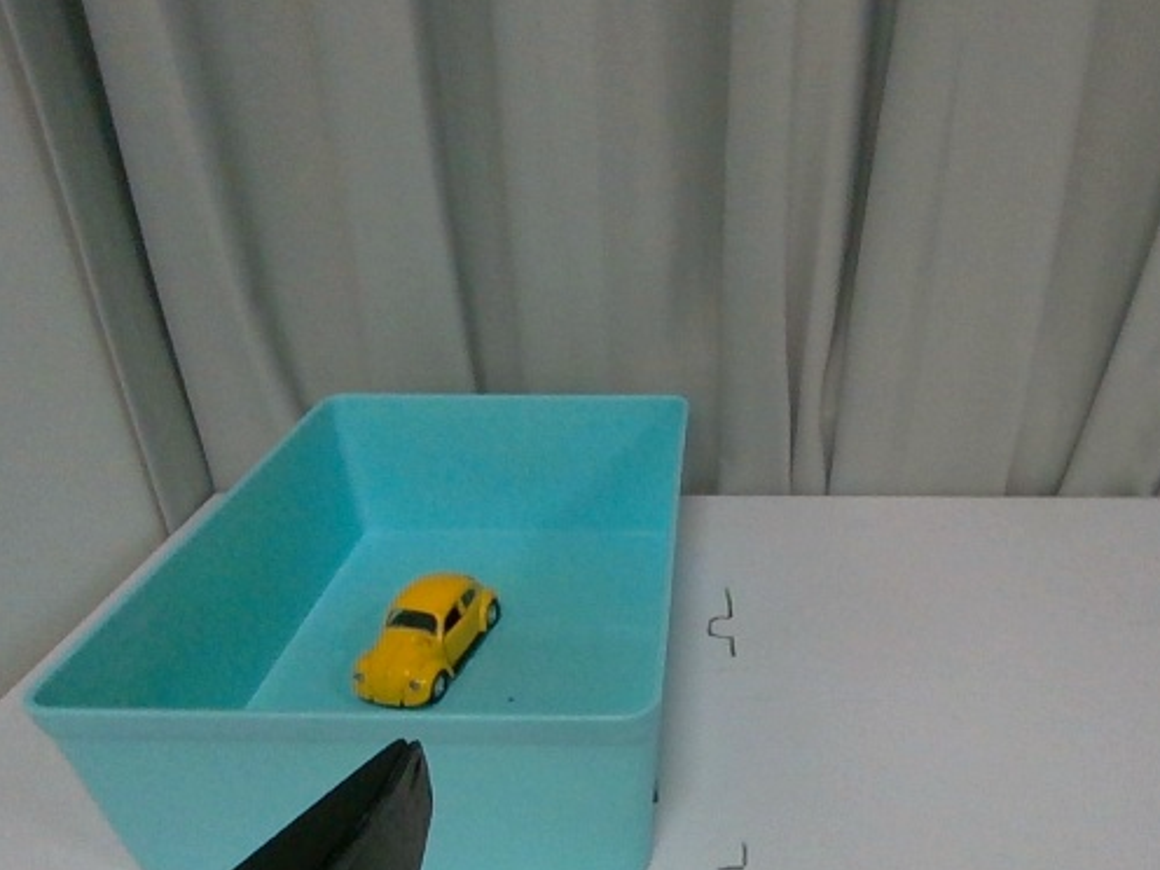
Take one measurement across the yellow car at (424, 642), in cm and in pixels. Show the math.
Actual span: about 4.5 cm
Endpoints: (389, 616), (458, 667)
Span in pixels = sqrt((458 - 389)^2 + (667 - 616)^2) = 86 px
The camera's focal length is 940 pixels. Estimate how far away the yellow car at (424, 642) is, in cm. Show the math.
Distance = focal length * actual span / span in pixels = 940 * 4.5 / 86 = 49.2 cm
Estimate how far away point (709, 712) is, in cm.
49.3
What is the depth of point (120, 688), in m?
0.389
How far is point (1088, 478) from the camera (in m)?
0.644
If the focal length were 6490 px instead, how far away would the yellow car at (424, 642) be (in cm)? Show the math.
Distance = focal length * actual span / span in pixels = 6490 * 4.5 / 86 = 339.6 cm
